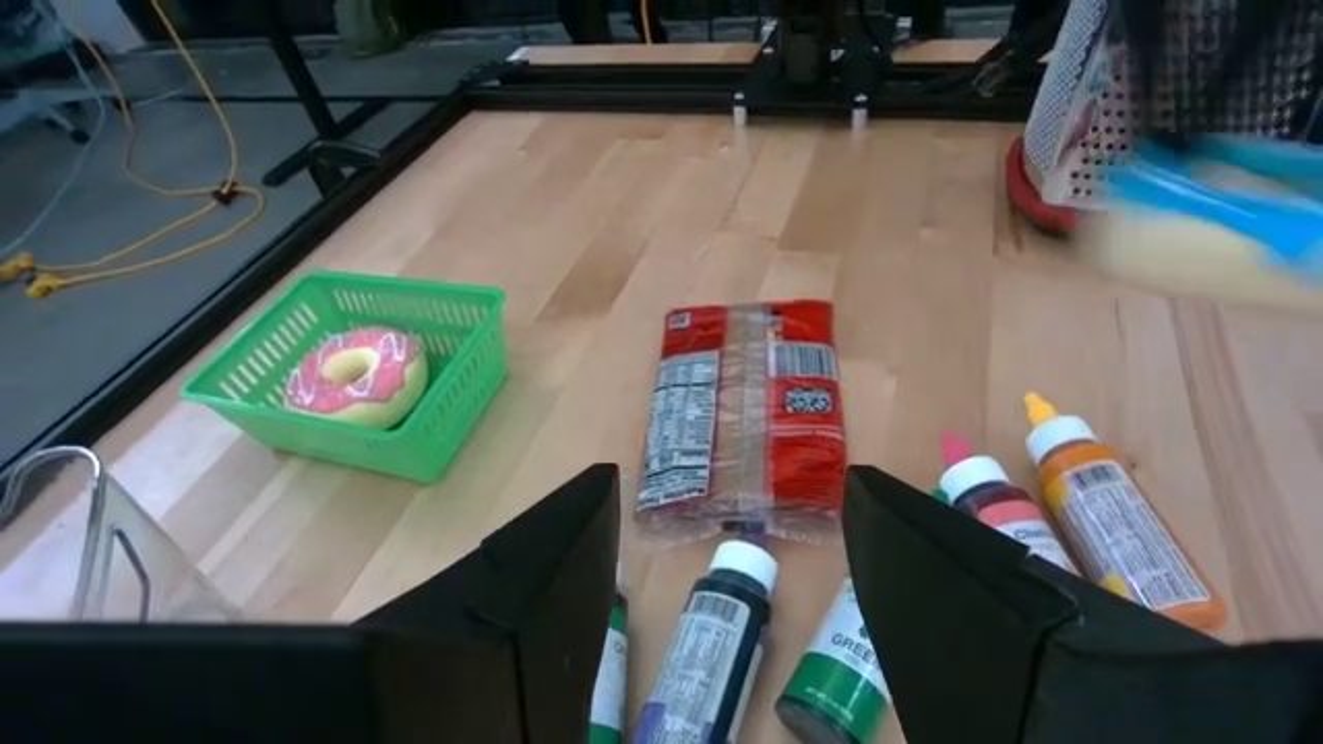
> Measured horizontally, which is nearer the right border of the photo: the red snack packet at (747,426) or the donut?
the red snack packet
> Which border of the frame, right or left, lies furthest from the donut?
right
